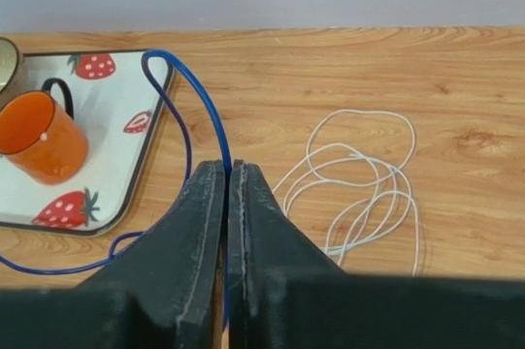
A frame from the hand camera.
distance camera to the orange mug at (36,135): 747 millimetres
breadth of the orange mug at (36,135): 86 millimetres
